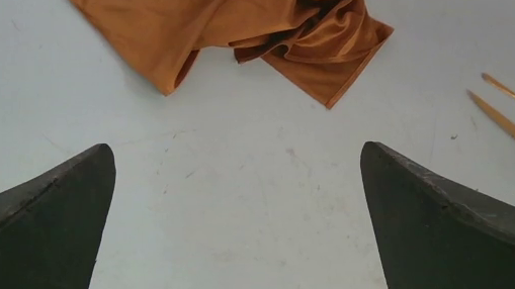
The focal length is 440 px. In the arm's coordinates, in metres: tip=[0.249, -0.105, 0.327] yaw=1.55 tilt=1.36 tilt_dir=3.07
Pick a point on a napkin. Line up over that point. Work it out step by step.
Napkin: at (224, 12)
Spot straight below the gripper: (165, 262)
Error right in the picture ≈ 0.049 m
Error up in the picture ≈ 0.293 m
Picture right, in the arm's axes = (cos(yaw), sin(yaw)) = (cos(1.55), sin(1.55)) = (0.021, 1.000)
Picture up, in the arm's axes = (-sin(yaw), cos(yaw)) = (-1.000, 0.021)
Move = error right × picture right + error up × picture up = 0.049 × (0.021, 1.000) + 0.293 × (-1.000, 0.021) = (-0.292, 0.055) m
Goal = tip + move = (0.249, -0.105) + (-0.292, 0.055) = (-0.043, -0.050) m
Distance to move = √((-0.292)² + 0.055²) = 0.297 m
Lined up already (within 0.02 m)? 0.297 ≥ 0.02, so no
